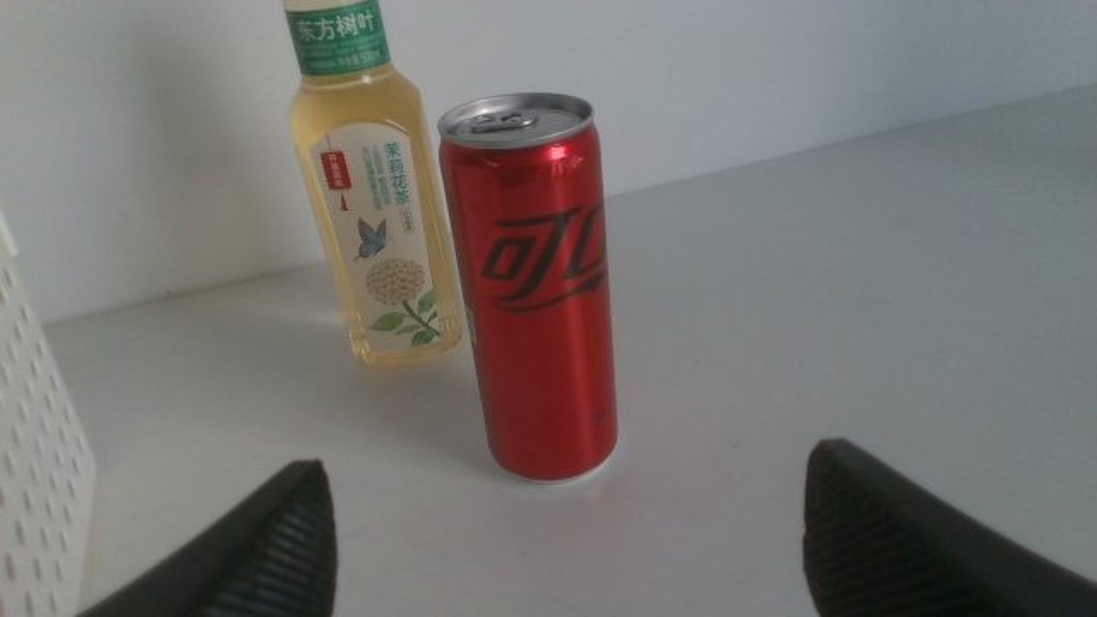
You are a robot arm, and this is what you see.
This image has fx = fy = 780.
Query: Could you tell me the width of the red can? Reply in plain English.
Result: It's about 5.2 centimeters across.
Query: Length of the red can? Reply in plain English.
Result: Roughly 15.3 centimeters.
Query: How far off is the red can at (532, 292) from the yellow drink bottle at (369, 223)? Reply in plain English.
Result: My estimate is 12.9 centimeters.
